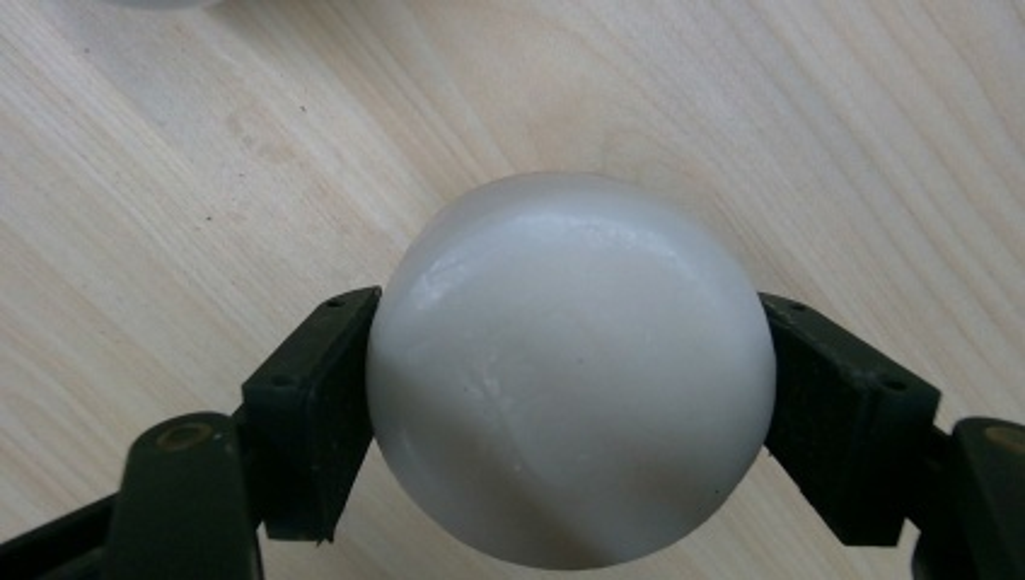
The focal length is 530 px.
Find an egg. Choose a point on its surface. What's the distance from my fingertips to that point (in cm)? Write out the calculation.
Where the fingertips would meet: at (553, 320), depth ≈ 11.2 cm
Egg: at (571, 358), depth ≈ 7.4 cm
Ahead = object depth - fingertip depth = 7.4 - 11.2 = -3.8 cm
Right of the fingertips ≈ 0.0 cm
Down from the fingertips ≈ 0.3 cm
Distance = sqrt(ahead^2 + right^2 + down^2) = sqrt((-3.8)^2 + 0.0^2 + 0.3^2) = 3.8 cm
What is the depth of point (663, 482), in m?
0.078
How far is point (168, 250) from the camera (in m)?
0.156
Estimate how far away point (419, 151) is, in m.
0.150
